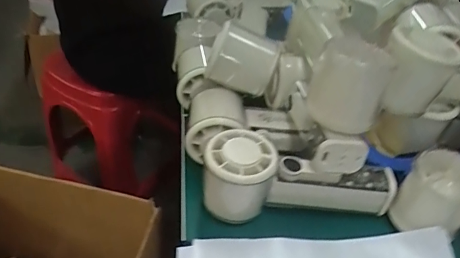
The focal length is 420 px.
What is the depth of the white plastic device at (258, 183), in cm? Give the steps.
Endpoints: (203, 176), (394, 176)
Actual span ≈ 15.9 cm
Span in pixels = 394 - 203 = 191 px
Depth = focal length * actual span / span in pixels = 420 * 15.9 / 191 = 35.0 cm
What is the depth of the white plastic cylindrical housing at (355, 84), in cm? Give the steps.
Endpoints: (362, 39), (330, 130)
Actual span ≈ 7.6 cm
Span in pixels = sqrt((362 - 330)^2 + (130 - 39)^2) = 96 px
Depth = focal length * actual span / span in pixels = 420 * 7.6 / 96 = 33.2 cm
